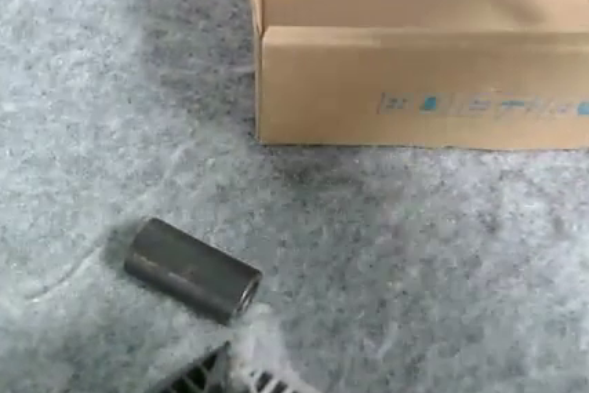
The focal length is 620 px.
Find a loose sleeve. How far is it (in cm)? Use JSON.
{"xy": [195, 270], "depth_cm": 16.2}
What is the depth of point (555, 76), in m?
0.154
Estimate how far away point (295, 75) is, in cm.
15.3
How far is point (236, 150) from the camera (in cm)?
18.8
